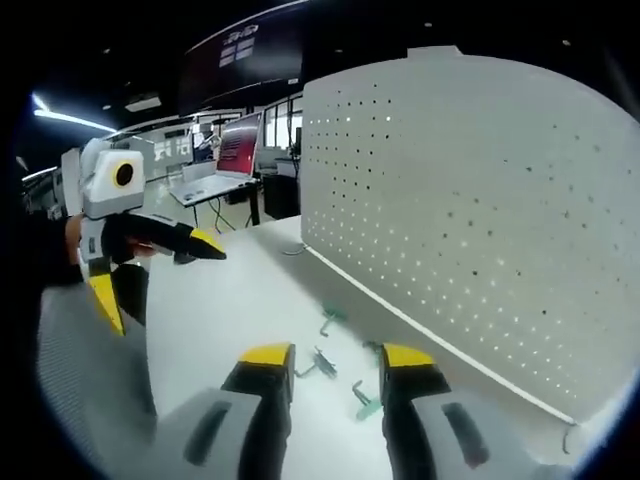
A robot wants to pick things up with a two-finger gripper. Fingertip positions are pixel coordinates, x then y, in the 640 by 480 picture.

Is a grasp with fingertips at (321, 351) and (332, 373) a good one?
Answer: No

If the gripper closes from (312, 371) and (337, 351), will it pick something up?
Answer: Yes

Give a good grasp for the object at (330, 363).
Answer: [[316, 367], [333, 355]]

